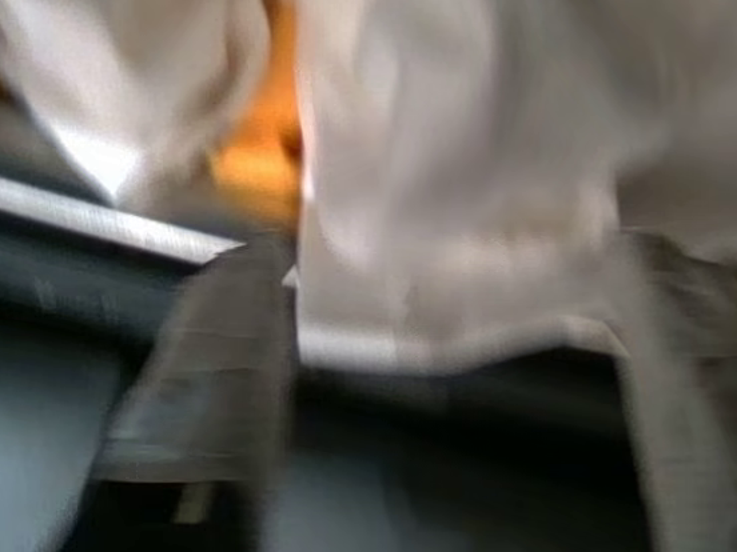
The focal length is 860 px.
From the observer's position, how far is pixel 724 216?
6.76 inches

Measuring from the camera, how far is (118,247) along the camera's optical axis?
0.680 ft

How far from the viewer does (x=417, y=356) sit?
0.595 feet

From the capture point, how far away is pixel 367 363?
188 mm

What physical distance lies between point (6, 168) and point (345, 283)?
90mm

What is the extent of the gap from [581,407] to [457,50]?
3.32 inches

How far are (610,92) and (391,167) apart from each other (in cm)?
4.3

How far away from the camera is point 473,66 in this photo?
154 millimetres

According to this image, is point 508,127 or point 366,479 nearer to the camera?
point 508,127

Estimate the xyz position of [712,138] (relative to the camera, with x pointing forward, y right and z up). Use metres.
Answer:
(0.165, 0.066, 0.026)

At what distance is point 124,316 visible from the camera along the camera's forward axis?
210mm

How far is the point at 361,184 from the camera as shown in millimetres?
172

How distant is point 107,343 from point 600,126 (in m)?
0.127

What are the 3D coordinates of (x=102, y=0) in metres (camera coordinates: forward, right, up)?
(0.176, -0.054, 0.056)

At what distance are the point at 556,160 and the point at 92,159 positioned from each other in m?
0.104

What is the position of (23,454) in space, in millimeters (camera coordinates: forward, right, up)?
(211, -85, -44)

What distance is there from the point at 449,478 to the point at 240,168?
86 millimetres

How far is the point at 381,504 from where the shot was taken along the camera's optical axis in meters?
0.197

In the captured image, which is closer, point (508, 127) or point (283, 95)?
point (508, 127)

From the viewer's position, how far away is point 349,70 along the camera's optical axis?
164 mm
